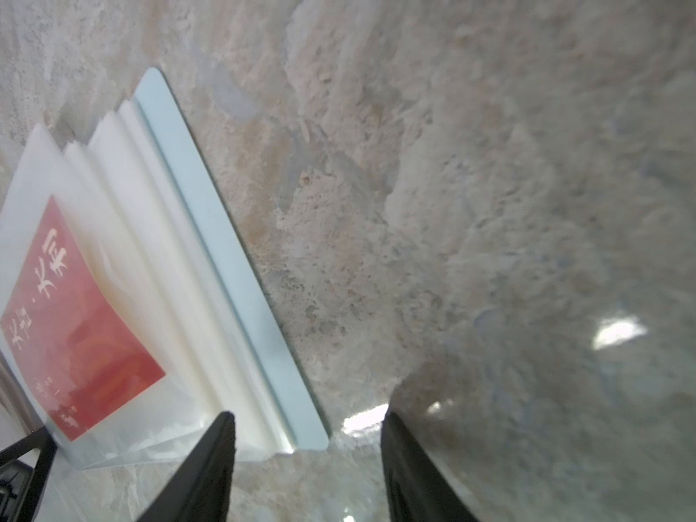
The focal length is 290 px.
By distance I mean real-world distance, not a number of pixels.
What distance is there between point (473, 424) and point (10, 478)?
27.9 centimetres.
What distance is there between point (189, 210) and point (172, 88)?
4.3 centimetres.
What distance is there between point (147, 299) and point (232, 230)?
6.0 centimetres.
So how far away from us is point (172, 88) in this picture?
10.4 centimetres.
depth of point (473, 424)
9.5 centimetres.
